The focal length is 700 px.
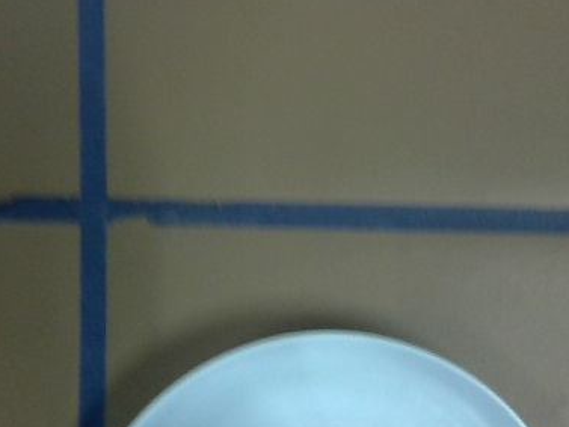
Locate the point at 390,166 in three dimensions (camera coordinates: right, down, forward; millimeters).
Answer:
(41, -18, 275)

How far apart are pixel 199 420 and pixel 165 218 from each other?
0.078 m

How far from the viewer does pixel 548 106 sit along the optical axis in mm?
281

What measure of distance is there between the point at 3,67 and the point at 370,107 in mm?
141

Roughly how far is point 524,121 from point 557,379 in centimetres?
10.3

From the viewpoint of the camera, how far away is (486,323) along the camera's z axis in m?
0.279

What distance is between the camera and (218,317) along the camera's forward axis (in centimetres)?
26.9

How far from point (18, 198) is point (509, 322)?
0.196 metres

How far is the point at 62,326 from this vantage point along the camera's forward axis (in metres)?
0.264

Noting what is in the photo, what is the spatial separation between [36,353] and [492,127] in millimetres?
198

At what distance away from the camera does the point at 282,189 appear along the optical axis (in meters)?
0.271

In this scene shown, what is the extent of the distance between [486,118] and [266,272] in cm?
10.5

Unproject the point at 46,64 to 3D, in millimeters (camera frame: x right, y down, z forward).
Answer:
(-90, -57, 261)

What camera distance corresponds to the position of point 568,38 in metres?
0.281

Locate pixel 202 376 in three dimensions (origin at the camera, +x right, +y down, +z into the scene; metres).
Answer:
(-0.031, 0.062, 0.262)

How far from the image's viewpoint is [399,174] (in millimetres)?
275

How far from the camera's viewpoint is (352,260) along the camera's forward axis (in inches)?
10.77

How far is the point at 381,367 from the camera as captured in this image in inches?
10.50
